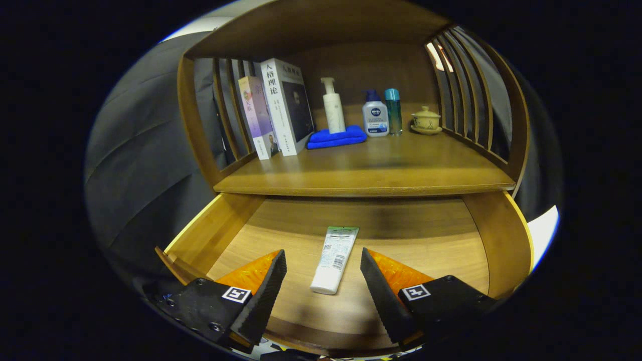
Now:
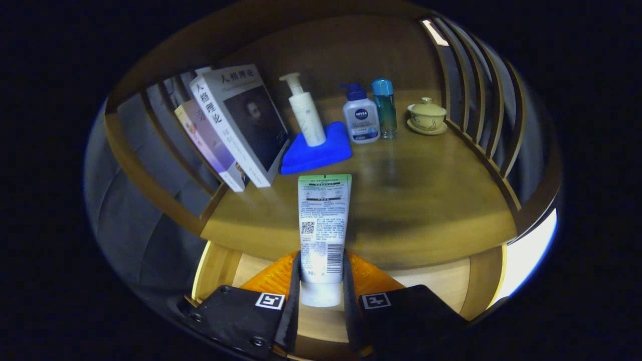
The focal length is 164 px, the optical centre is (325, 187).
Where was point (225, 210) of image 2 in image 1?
[248, 170]
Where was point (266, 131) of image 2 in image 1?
[301, 116]
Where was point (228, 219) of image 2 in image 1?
[250, 175]
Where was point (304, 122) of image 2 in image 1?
[332, 114]
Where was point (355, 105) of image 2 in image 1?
[372, 105]
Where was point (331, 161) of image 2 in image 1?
[351, 142]
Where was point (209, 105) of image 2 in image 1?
[272, 80]
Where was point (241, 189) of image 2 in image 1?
[267, 157]
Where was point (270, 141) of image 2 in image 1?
[302, 124]
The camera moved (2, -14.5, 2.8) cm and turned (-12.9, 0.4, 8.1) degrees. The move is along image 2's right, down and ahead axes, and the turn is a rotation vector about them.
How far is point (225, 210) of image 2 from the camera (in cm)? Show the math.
Same point in image 1: (248, 170)
Lens distortion: too large to triangulate
Depth ≈ 28.3 cm
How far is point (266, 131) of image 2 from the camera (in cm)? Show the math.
Same point in image 1: (301, 116)
Lens distortion: too large to triangulate
Depth ≈ 29.0 cm
